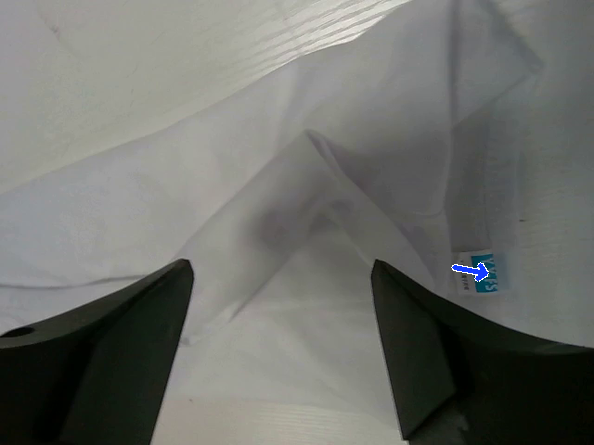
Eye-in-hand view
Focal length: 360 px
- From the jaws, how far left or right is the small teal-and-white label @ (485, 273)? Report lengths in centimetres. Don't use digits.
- right: ten centimetres
